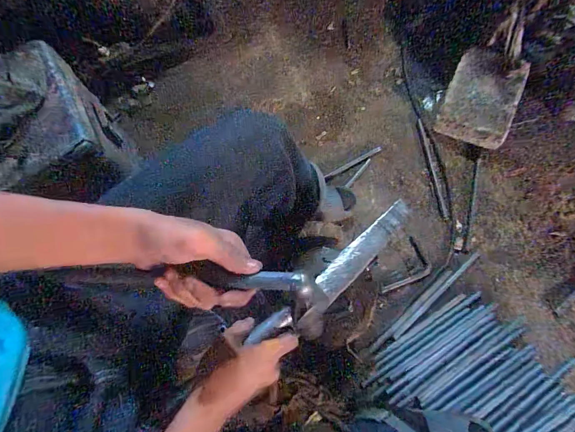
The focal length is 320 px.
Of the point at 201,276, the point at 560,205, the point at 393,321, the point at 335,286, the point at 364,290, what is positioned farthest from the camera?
the point at 560,205

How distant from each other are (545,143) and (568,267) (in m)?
0.377

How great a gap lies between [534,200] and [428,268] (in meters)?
0.410

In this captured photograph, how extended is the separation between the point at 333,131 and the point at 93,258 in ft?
2.757

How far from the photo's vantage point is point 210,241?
0.274m

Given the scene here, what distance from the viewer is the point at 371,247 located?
1.748 ft

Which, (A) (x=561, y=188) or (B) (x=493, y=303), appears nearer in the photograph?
(B) (x=493, y=303)

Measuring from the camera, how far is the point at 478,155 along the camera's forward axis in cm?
95.8

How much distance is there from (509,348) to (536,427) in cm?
16.0

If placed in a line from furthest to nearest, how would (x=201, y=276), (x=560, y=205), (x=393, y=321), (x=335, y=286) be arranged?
(x=560, y=205)
(x=393, y=321)
(x=335, y=286)
(x=201, y=276)

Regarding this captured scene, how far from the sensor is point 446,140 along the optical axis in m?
0.963

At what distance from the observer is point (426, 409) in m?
0.697

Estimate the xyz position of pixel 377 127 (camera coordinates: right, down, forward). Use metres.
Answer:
(0.289, -0.285, 1.017)

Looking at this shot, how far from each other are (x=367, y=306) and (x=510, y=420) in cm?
41.5

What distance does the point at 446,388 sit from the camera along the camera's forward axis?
727 millimetres

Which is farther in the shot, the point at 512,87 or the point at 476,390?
the point at 512,87

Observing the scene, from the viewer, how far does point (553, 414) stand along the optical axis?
2.281ft

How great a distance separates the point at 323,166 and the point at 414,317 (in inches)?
19.02

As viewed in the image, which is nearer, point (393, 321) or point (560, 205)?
point (393, 321)

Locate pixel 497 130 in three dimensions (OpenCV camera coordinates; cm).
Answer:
(60.0, -24.3, 90.7)

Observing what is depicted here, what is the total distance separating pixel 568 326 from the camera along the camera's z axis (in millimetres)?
798

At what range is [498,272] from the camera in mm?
852

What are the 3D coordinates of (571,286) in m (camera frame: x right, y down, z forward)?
(0.754, 0.186, 0.840)
